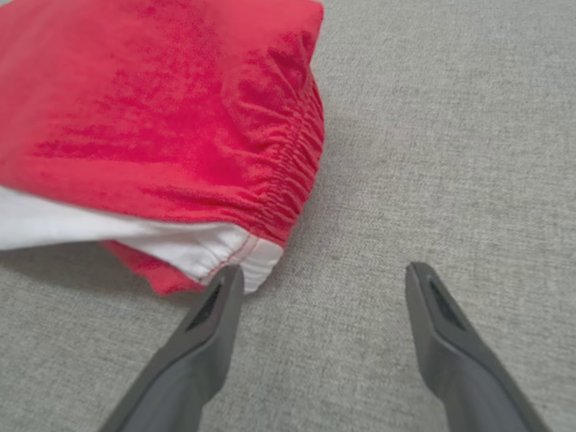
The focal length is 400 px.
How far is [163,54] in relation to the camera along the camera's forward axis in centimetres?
11.9

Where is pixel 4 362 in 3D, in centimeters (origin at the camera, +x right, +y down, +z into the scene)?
(-9.1, 4.7, 13.3)

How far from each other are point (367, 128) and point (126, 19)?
94 mm

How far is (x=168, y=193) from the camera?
0.108 metres

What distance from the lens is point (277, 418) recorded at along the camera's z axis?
10.3 centimetres

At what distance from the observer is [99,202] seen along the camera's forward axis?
0.365ft

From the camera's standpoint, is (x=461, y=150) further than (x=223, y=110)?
Yes

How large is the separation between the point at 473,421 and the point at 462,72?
0.523ft

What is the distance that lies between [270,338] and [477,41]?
0.583ft

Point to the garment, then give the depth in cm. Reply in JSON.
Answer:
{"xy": [124, 103], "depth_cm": 11.8}

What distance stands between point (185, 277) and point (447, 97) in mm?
130

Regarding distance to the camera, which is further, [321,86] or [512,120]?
[321,86]

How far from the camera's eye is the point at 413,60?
192 millimetres

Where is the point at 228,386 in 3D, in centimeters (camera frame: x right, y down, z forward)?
(-1.6, 4.6, 11.1)

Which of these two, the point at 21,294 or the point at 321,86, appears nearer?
the point at 21,294

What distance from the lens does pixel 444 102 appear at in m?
0.165

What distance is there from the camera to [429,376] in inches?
3.22

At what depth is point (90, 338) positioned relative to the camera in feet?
0.427
